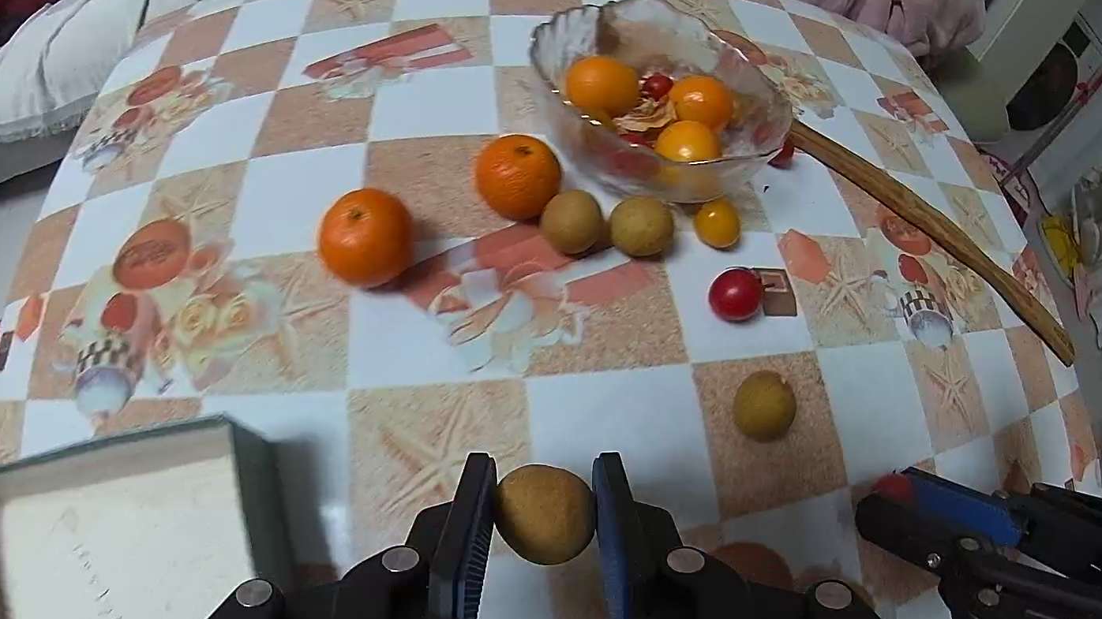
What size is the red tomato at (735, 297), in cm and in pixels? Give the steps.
Real size ~ 2.2 cm
Edge pixels: (735, 267), (735, 321)
Size in pixels = 321 - 267 = 54 px
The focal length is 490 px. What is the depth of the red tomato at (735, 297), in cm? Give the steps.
Depth = focal length * real size / size in pixels = 490 * 2.2 / 54 = 20.0 cm
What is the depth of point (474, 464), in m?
0.114
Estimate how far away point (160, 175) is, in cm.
20.0
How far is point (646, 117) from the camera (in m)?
0.213
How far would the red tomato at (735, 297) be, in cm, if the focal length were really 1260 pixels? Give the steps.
Depth = focal length * real size / size in pixels = 1260 * 2.2 / 54 = 51.3 cm
